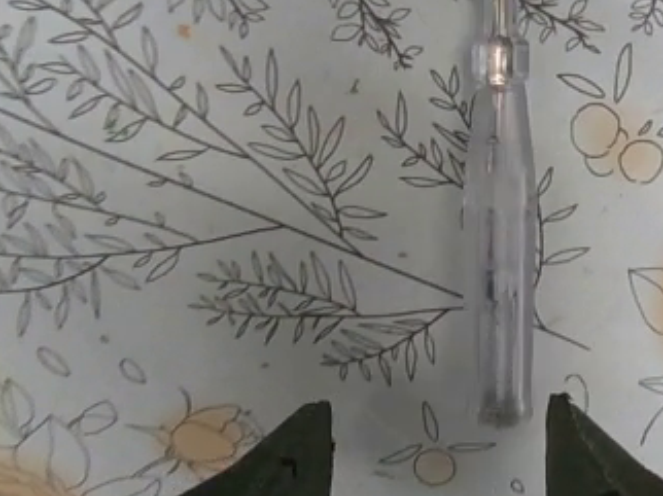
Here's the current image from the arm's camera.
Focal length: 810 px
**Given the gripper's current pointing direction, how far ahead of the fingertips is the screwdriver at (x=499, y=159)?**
34 millimetres

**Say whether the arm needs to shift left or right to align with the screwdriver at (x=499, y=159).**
right

